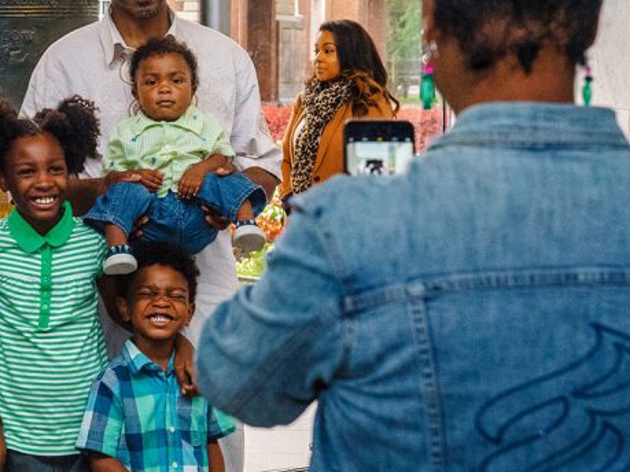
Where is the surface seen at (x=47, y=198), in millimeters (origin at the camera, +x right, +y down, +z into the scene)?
(-538, -75, 3290)

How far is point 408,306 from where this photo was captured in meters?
1.55

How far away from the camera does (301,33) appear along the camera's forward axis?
15.9 m

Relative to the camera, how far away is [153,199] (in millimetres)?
3301

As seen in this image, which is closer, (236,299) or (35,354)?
(236,299)

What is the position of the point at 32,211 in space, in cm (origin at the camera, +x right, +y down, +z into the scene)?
(-57, -5, 331)

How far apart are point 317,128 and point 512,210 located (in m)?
5.52

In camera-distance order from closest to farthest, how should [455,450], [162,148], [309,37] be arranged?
[455,450], [162,148], [309,37]

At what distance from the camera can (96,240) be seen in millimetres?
3354

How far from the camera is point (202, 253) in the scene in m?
3.57

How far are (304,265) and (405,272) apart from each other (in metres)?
0.10

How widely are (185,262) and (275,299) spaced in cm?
180

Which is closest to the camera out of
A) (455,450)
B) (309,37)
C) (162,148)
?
(455,450)

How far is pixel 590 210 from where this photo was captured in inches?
62.6

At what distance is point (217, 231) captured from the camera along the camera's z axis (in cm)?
340

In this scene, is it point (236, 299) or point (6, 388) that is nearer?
point (236, 299)

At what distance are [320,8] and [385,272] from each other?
14.4 metres

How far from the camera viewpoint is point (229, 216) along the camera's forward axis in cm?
332

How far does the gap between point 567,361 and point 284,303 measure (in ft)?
0.89

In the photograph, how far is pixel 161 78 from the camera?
3.34 meters

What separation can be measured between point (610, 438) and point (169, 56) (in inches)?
76.4

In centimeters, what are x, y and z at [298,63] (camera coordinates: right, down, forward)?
(-16, -164, 1570)
